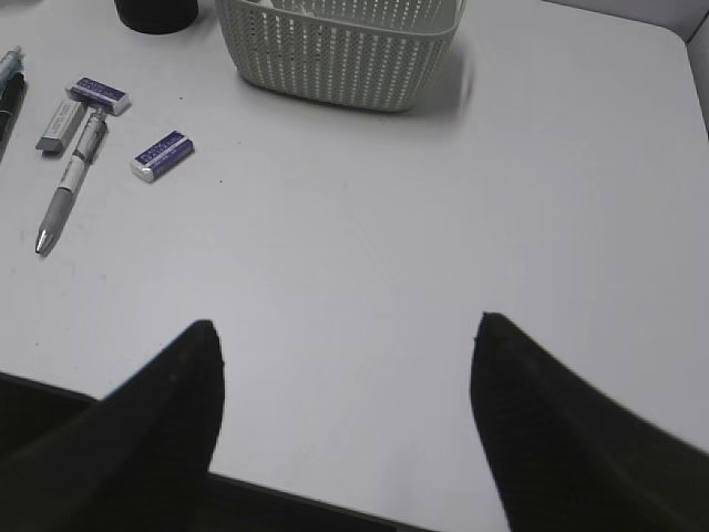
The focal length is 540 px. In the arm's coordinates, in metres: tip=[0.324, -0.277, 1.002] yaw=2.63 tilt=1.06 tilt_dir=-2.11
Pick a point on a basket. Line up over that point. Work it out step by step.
Basket: pixel (345, 50)
Where the gripper would land: (323, 531)
Offset right in the image: about 0.009 m
Offset up in the image: about 0.333 m
Image right, in the arm's axes = (cos(yaw), sin(yaw)) = (cos(2.63), sin(2.63)) = (-0.872, 0.490)
Image up, in the arm's axes = (-sin(yaw), cos(yaw)) = (-0.490, -0.872)
Move = offset right * image right + offset up * image up = 0.009 * (-0.872, 0.490) + 0.333 * (-0.490, -0.872) = (-0.171, -0.286) m
Target = tip + move = (0.324, -0.277) + (-0.171, -0.286) = (0.153, -0.563) m
Length of the move = sqrt((-0.171)^2 + (-0.286)^2) = 0.333 m
Lined up already (within 0.02 m)? 0.333 >= 0.02, so no
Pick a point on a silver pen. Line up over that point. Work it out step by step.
Silver pen: pixel (70, 192)
Where the gripper would land: (323, 531)
Offset right in the image: about -0.191 m
Offset up in the image: about 0.224 m
Image right, in the arm's axes = (cos(yaw), sin(yaw)) = (cos(2.63), sin(2.63)) = (-0.872, 0.490)
Image up, in the arm's axes = (-sin(yaw), cos(yaw)) = (-0.490, -0.872)
Move = offset right * image right + offset up * image up = -0.191 * (-0.872, 0.490) + 0.224 * (-0.490, -0.872) = (0.057, -0.289) m
Target = tip + move = (0.324, -0.277) + (0.057, -0.289) = (0.381, -0.566) m
Length of the move = sqrt(0.057^2 + (-0.289)^2) = 0.295 m
Lined up already (within 0.02 m)? 0.295 >= 0.02, so no
